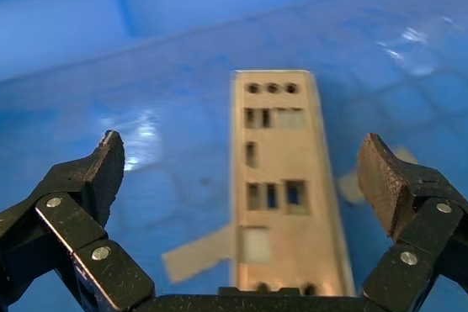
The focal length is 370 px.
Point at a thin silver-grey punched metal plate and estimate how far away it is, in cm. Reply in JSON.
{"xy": [282, 178], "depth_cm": 16.9}
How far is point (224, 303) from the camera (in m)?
0.071
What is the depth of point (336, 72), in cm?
22.8
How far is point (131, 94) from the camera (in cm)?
22.5
